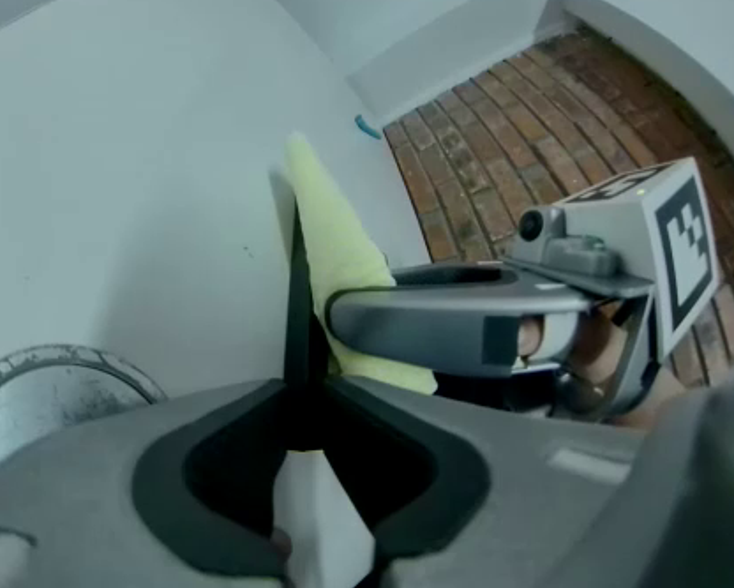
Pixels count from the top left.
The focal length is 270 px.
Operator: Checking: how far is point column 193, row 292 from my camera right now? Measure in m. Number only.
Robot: 0.08
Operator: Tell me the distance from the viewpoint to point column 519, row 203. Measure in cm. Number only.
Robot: 50
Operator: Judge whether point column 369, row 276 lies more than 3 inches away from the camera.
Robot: yes
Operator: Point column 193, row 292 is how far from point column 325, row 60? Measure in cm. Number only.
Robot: 62
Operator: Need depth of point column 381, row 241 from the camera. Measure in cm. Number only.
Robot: 30
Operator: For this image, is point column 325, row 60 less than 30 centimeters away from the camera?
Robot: no
